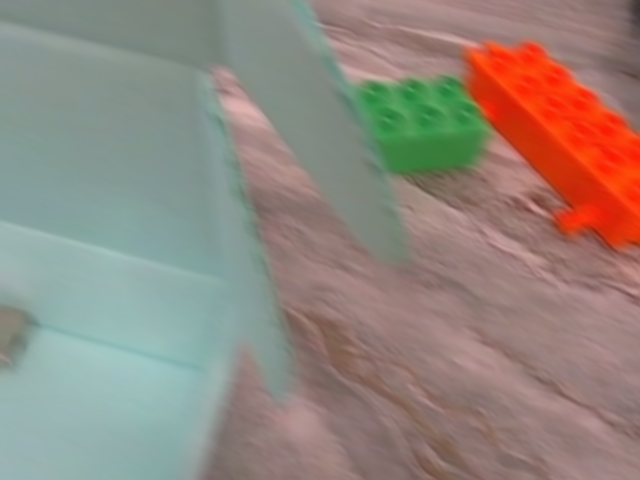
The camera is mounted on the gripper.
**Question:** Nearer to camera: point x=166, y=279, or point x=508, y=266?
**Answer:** Point x=166, y=279

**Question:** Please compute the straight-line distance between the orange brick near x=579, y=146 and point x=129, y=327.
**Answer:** Approx. 183 mm

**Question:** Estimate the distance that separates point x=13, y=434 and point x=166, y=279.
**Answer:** Approx. 61 mm

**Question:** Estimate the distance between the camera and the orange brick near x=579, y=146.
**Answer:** Approx. 285 mm

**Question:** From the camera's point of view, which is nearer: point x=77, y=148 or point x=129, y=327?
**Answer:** Point x=77, y=148

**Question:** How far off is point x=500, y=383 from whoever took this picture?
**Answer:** Approx. 231 mm

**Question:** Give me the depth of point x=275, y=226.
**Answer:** Approx. 257 mm

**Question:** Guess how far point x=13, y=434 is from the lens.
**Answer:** Approx. 187 mm

